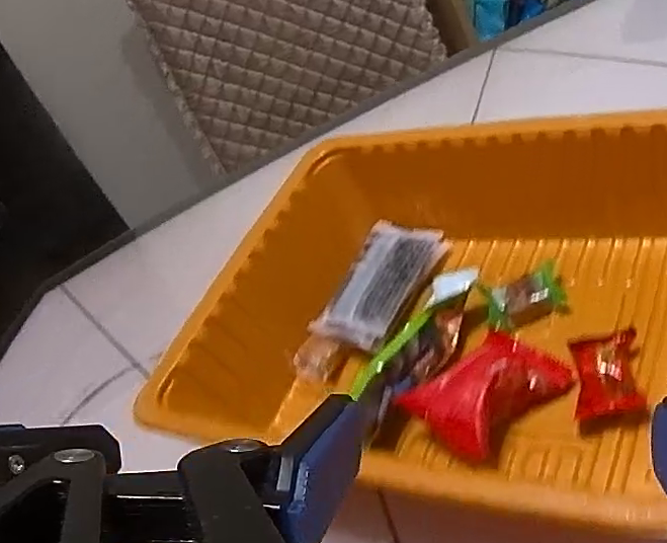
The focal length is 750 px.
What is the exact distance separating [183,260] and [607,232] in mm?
333

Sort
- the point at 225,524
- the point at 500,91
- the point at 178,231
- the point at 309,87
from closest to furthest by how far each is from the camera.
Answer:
the point at 225,524 → the point at 500,91 → the point at 178,231 → the point at 309,87

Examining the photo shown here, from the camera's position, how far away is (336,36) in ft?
3.78

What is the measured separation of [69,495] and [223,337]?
0.32m

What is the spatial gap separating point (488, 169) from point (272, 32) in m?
0.82

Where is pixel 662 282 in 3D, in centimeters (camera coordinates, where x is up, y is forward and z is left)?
(-0.6, 34.9, -16.1)

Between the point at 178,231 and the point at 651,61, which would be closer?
the point at 651,61

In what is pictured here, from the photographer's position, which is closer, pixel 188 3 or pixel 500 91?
pixel 500 91

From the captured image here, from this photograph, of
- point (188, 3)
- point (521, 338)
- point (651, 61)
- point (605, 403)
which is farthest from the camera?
point (188, 3)

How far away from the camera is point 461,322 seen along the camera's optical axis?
1.282 ft

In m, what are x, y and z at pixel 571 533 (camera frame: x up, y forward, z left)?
(-0.109, 0.287, -0.093)

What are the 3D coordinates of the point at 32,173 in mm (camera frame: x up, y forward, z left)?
(393, 3068, 1314)

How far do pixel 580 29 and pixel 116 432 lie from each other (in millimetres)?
463

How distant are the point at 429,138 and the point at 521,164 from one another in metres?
0.06

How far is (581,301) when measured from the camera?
366mm

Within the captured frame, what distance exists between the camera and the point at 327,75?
1185 mm

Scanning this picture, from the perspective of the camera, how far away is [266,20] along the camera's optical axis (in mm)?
1132

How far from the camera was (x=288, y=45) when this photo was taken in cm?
115.5

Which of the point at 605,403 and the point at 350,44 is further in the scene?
the point at 350,44

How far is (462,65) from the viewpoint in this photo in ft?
2.00

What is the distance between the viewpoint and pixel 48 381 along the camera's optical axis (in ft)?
1.85

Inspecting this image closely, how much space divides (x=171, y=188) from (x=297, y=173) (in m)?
1.15

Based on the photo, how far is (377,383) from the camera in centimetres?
35.2
